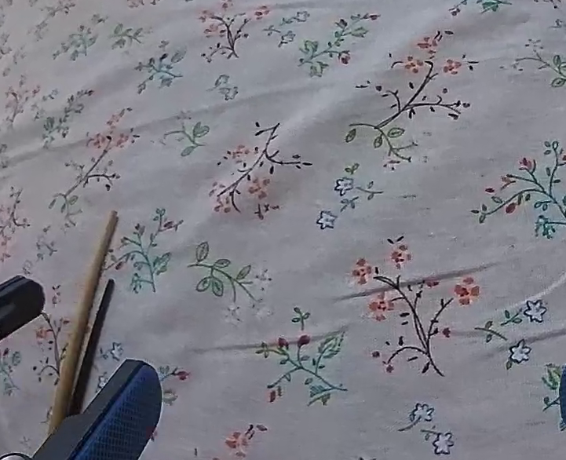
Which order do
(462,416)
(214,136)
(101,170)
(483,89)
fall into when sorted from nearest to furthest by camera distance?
(462,416)
(483,89)
(214,136)
(101,170)

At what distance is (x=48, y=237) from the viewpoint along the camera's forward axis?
0.286m

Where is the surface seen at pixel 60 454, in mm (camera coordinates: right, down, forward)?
(-44, 42, 78)

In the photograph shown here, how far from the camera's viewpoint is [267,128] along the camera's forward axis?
25.3cm

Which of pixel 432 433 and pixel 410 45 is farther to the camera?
pixel 410 45

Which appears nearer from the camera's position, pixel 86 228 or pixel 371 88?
pixel 371 88

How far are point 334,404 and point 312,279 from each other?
56mm

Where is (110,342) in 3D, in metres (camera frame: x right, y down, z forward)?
(-0.092, 0.058, 0.240)

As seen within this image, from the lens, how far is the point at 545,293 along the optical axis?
0.172 metres

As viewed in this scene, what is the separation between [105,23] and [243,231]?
237 millimetres

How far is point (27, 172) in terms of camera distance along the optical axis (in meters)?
0.318

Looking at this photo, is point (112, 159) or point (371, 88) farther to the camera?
point (112, 159)

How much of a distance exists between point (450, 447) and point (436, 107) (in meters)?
0.155

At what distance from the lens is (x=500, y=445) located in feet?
0.521

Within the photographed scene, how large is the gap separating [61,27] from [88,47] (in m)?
0.063

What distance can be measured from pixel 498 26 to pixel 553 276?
0.453ft

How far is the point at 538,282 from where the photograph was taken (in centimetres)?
17.5

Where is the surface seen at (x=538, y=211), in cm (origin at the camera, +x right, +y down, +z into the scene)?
(10.8, -0.8, 18.5)

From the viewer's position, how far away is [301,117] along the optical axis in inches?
9.67

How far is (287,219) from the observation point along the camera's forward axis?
0.747 feet

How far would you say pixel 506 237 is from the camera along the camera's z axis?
0.187m

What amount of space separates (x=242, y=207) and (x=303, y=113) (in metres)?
0.058

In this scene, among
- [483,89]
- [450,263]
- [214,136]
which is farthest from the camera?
[214,136]
